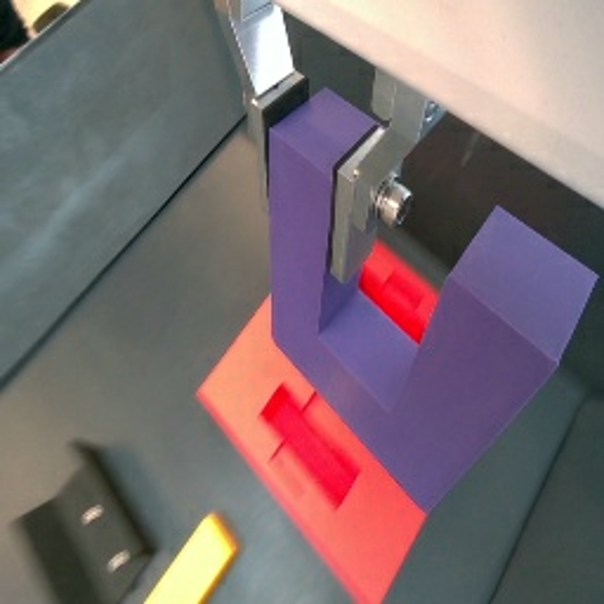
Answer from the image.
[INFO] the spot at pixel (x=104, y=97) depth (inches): 19.4
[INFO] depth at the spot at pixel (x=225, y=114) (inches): 22.4
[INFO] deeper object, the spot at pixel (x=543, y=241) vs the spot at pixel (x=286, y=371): spot at pixel (x=286, y=371)
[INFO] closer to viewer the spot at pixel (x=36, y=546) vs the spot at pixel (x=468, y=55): spot at pixel (x=468, y=55)
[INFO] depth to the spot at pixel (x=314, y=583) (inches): 14.7
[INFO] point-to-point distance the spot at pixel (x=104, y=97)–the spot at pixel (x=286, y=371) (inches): 14.8
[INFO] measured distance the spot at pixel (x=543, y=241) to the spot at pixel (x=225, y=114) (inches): 21.2
